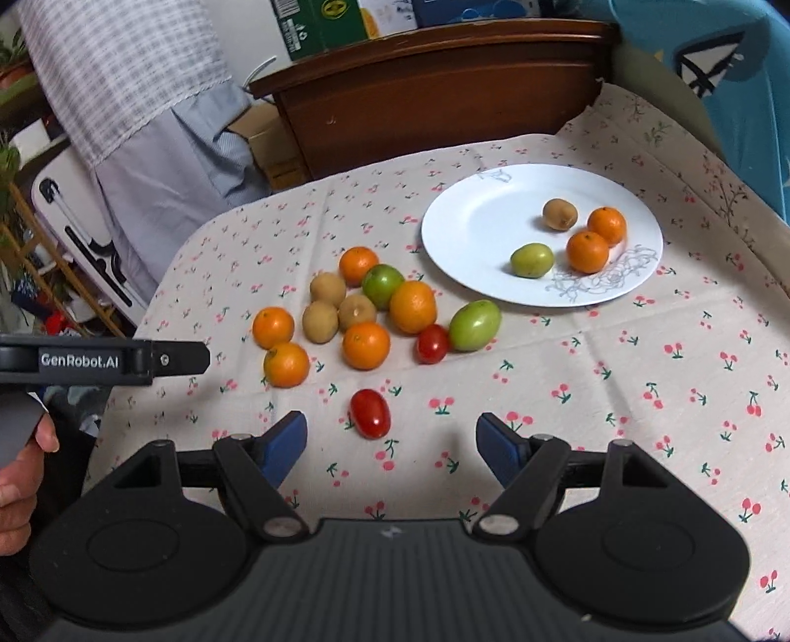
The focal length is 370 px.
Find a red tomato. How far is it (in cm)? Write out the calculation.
Position in the image: (432, 343)
Endpoints: (427, 327), (435, 363)
Size in pixels = √((435 − 427)² + (363 − 327)²) = 37 px
True size ≈ 2.3 cm
Depth = focal length × true size ÷ size in pixels = 370 × 2.3 ÷ 37 = 23.0 cm
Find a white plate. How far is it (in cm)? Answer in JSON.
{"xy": [474, 222], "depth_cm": 30.6}
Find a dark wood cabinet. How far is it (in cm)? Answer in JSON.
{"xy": [435, 94], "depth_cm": 40.1}
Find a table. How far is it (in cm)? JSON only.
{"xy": [617, 385], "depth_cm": 17.8}
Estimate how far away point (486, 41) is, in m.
0.322
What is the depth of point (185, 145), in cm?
53.5
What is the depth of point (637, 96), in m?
0.270
